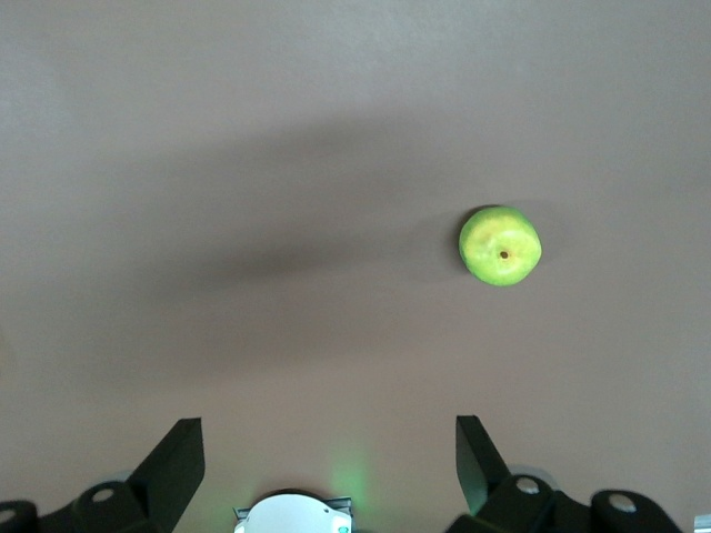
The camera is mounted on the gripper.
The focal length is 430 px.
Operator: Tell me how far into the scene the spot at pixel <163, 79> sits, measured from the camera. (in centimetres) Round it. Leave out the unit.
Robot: 42
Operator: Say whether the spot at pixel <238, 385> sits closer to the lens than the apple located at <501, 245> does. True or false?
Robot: false
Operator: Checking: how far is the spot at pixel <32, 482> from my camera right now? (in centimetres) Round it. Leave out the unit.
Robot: 65
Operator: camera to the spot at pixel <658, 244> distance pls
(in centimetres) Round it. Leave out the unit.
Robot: 49
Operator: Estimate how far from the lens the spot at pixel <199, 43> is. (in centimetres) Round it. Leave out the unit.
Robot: 41
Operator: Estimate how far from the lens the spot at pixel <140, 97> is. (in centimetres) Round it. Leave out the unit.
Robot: 43
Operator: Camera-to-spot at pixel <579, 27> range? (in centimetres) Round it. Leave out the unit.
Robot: 40
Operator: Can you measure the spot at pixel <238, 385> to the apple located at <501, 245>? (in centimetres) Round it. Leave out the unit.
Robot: 38
